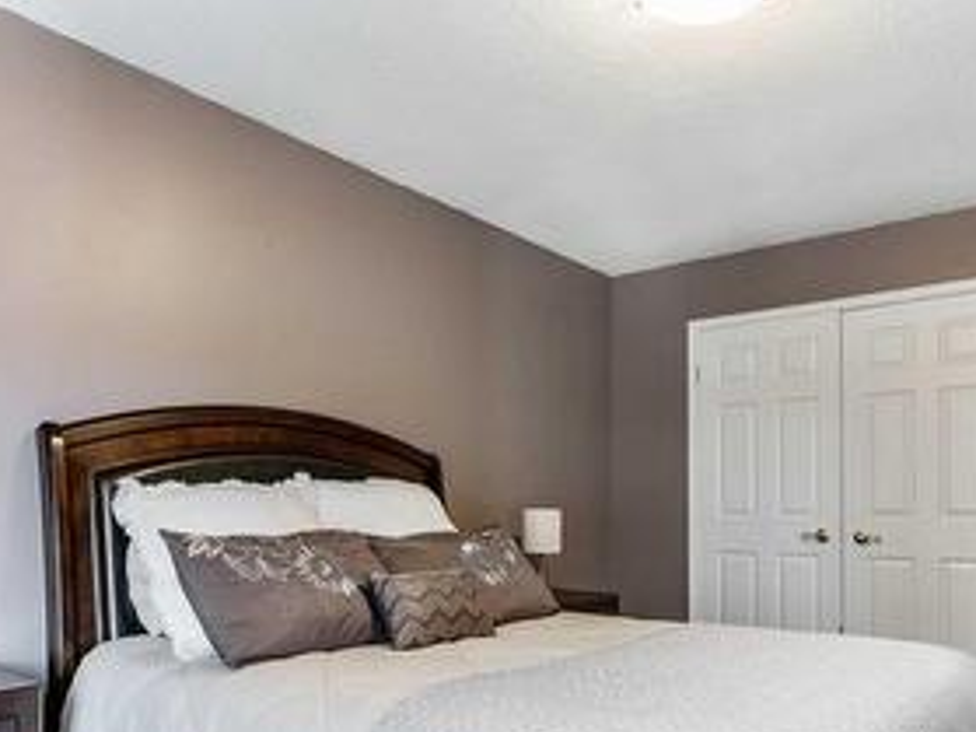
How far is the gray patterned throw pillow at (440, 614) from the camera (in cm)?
241.0
